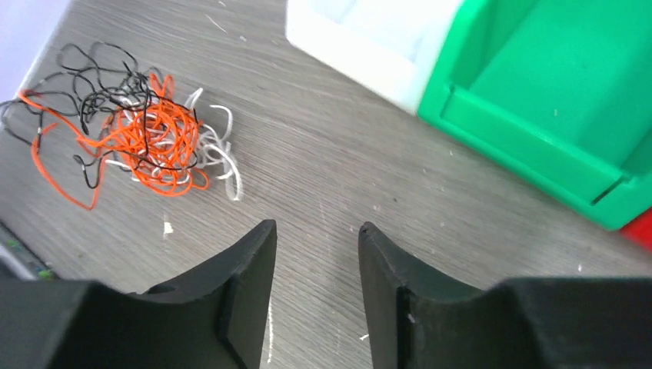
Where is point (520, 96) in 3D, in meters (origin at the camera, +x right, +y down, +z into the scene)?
(0.130, -0.060, 0.216)

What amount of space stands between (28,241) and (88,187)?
95 millimetres

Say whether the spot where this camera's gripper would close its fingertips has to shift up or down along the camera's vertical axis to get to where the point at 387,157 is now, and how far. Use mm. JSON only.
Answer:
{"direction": "up", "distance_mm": 41}

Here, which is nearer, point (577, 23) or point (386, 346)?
point (386, 346)

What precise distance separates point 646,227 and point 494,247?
2.76 inches

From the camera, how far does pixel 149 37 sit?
36.1cm

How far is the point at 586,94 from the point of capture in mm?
204

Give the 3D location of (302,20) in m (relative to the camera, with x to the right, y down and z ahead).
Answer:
(-0.014, -0.122, 0.240)

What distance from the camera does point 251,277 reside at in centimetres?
10.0

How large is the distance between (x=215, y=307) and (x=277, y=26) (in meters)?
0.29

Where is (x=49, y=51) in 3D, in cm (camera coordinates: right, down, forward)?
(-35.0, -17.7, 42.3)

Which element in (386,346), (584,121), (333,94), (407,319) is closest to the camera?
(407,319)

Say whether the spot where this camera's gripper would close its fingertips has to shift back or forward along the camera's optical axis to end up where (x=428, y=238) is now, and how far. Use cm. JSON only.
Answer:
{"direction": "forward", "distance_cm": 6.9}

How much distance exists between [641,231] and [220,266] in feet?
0.62

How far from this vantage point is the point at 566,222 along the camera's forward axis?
7.65 inches

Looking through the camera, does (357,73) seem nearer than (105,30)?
Yes

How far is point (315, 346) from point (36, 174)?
0.37 metres

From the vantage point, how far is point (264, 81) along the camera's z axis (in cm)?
29.3

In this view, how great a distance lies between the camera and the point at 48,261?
0.34 meters

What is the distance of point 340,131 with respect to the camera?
0.26 meters

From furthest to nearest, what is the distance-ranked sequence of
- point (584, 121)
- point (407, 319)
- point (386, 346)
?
1. point (584, 121)
2. point (386, 346)
3. point (407, 319)

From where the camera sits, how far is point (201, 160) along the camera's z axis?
0.30 m

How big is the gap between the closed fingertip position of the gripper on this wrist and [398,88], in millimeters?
114

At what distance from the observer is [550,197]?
0.20 metres

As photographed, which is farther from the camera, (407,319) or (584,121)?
(584,121)

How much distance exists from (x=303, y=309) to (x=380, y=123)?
14.6 cm

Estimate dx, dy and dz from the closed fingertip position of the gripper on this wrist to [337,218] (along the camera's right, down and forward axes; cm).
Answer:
(1.5, 0.4, 9.3)
